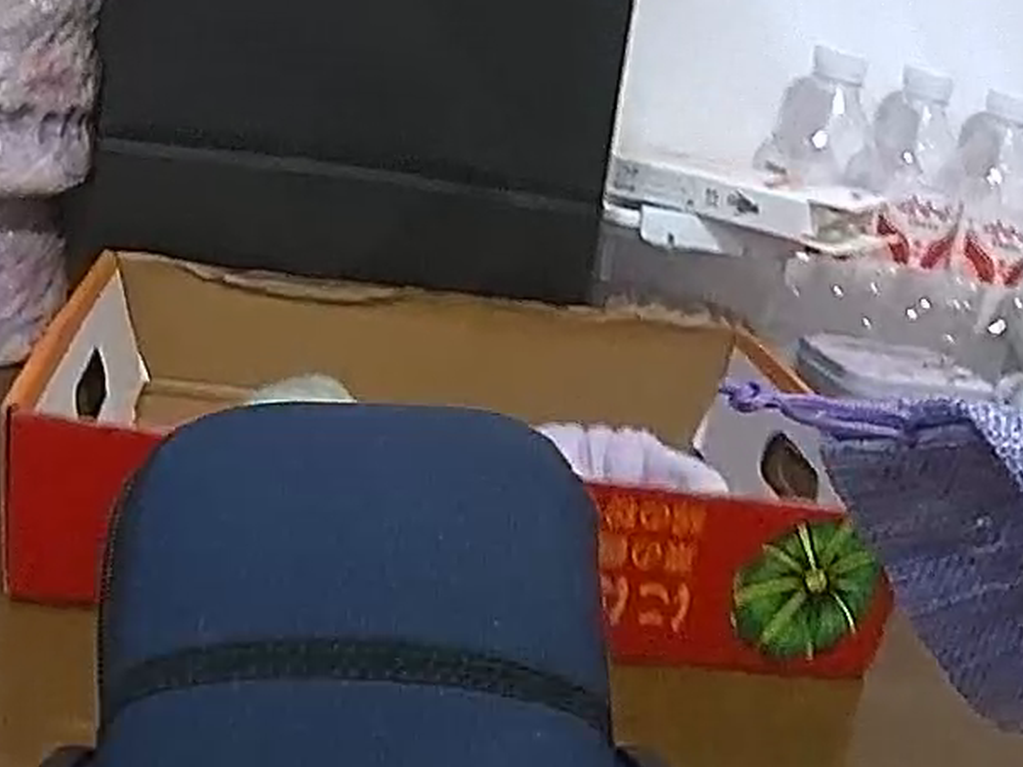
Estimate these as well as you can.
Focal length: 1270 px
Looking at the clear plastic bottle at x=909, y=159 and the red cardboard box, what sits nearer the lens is the red cardboard box.
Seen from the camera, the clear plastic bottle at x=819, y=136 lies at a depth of 70 centimetres.
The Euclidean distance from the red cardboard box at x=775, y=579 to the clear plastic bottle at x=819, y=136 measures 38 centimetres.
